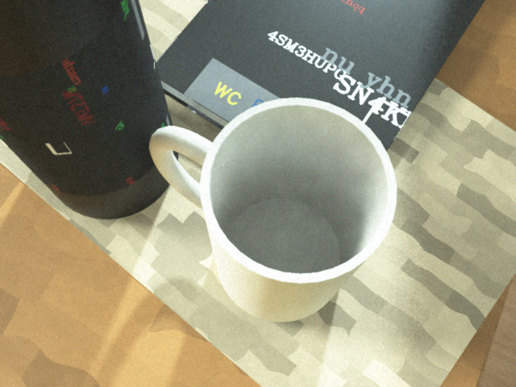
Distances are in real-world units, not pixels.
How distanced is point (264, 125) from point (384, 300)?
0.432ft

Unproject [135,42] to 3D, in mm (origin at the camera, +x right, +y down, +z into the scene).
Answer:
(-44, -54, 205)

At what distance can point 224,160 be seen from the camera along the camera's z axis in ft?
0.73

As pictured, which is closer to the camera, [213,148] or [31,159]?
[213,148]

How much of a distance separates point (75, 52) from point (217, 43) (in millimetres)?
167

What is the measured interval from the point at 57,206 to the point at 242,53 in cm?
13.6

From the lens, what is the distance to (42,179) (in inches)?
10.64

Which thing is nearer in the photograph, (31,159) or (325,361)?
(31,159)

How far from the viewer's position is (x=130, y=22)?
195 mm

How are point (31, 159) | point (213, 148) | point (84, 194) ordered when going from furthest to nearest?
point (84, 194)
point (31, 159)
point (213, 148)

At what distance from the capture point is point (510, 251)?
0.31m

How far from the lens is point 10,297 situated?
0.981 feet

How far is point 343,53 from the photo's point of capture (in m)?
0.33

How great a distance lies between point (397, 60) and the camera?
1.089 ft

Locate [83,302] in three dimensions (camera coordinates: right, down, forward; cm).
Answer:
(-9.2, 5.7, 29.9)

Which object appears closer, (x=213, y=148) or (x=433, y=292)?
(x=213, y=148)

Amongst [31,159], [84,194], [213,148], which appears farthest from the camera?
[84,194]

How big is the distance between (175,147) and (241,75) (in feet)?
0.38

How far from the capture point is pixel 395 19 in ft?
1.12

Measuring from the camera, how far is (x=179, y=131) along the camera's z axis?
0.23 m

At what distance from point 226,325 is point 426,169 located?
0.471ft

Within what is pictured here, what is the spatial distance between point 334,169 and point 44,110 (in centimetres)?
12.4

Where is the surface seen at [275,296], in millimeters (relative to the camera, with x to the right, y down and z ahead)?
(7, 40, 222)
